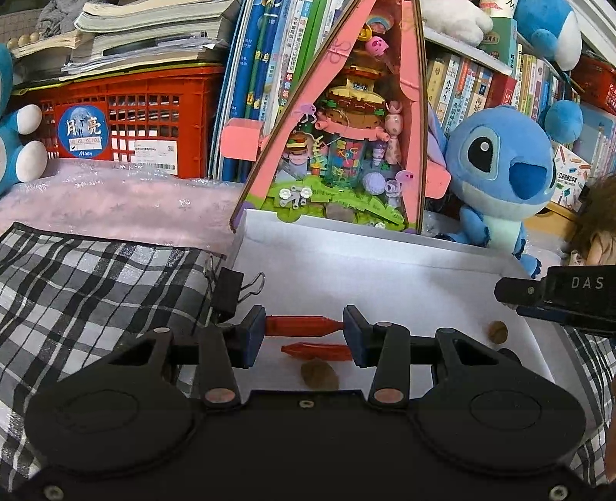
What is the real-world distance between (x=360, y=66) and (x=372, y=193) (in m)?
0.109

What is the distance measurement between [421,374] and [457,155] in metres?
0.208

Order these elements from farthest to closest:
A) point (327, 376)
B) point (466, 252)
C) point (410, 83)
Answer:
point (466, 252), point (410, 83), point (327, 376)

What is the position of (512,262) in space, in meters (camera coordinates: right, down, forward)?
(0.234, 0.023, 0.265)

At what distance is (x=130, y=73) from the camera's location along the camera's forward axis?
8.95 inches

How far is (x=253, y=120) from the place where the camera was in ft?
0.870

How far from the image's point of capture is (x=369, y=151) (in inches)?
9.10

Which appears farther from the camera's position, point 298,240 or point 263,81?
point 263,81

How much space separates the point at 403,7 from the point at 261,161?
0.536 ft

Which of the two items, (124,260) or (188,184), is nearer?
(124,260)

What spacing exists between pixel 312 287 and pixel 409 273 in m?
0.093

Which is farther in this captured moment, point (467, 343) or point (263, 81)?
point (263, 81)

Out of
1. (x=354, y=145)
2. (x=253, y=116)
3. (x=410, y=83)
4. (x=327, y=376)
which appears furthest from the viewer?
(x=253, y=116)

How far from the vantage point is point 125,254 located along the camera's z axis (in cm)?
19.9

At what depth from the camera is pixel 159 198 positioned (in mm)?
267

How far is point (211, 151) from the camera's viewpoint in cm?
31.0

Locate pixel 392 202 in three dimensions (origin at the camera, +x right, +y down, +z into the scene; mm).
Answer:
(78, -36, 250)

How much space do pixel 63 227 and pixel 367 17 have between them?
1.041 feet

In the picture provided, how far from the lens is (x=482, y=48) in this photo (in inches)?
11.71

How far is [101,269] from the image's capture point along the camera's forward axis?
182mm

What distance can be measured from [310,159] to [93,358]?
0.223 m

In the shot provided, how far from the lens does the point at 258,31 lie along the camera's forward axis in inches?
9.41

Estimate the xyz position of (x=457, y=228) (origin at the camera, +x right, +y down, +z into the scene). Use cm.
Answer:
(19.1, -1.8, 32.8)
